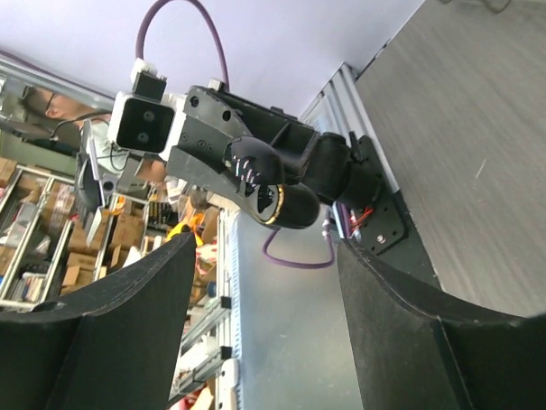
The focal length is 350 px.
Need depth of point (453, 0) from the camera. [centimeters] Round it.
49 centimeters
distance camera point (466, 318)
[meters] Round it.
0.06 meters
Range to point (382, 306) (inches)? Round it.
4 inches
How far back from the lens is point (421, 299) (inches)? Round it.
3 inches
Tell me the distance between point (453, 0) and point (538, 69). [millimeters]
197 millimeters
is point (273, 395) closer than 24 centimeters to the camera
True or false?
False
